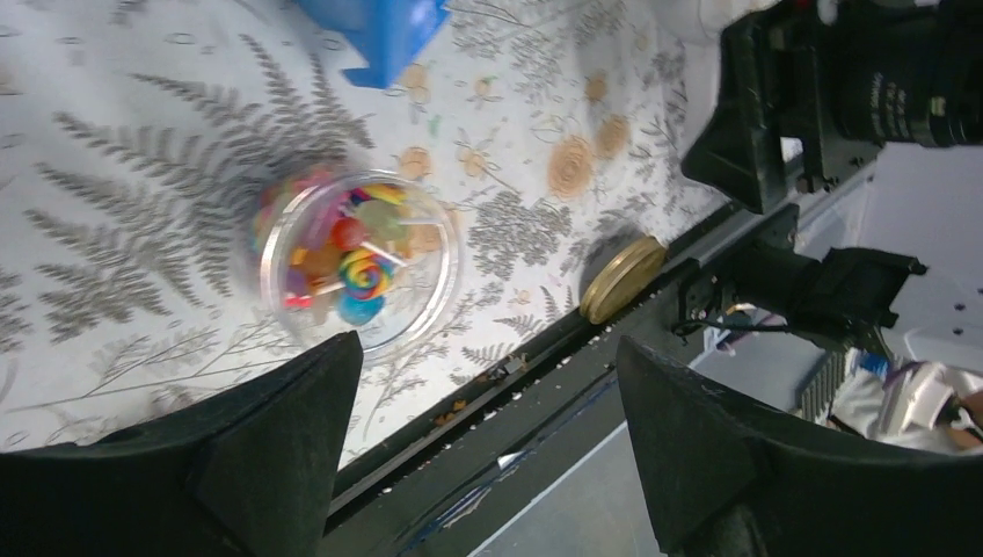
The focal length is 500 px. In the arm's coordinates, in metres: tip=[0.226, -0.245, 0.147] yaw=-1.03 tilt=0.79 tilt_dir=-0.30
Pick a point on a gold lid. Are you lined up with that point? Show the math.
Gold lid: at (630, 273)
Where the gripper would land, going straight down: (355, 258)
Gap right in the image ≈ 0.222 m
Gap up in the image ≈ -0.061 m
Image right, in the arm's axes = (cos(yaw), sin(yaw)) = (cos(-1.03), sin(-1.03)) = (0.515, -0.857)
Image up, in the arm's axes = (-sin(yaw), cos(yaw)) = (0.857, 0.515)
Move = gap right * image right + gap up * image up = 0.222 * (0.515, -0.857) + (-0.061) * (0.857, 0.515) = (0.062, -0.222) m
New position = tip + move = (0.226, -0.245) + (0.062, -0.222) = (0.288, -0.467) m
Distance to move = sqrt(0.062^2 + (-0.222)^2) = 0.230 m
Lined up (within 0.02 m)? 0.230 >= 0.02, so no
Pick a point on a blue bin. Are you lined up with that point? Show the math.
Blue bin: at (387, 28)
Where the gripper would land, going straight down: (355, 258)
Gap right in the image ≈ 0.006 m
Gap up in the image ≈ 0.091 m
Image right, in the arm's axes = (cos(yaw), sin(yaw)) = (cos(-1.03), sin(-1.03)) = (0.515, -0.857)
Image up, in the arm's axes = (-sin(yaw), cos(yaw)) = (0.857, 0.515)
Move = gap right * image right + gap up * image up = 0.006 * (0.515, -0.857) + 0.091 * (0.857, 0.515) = (0.081, 0.042) m
New position = tip + move = (0.226, -0.245) + (0.081, 0.042) = (0.307, -0.203) m
Distance to move = sqrt(0.081^2 + 0.042^2) = 0.091 m
Lined up (within 0.02 m)? 0.091 >= 0.02, so no
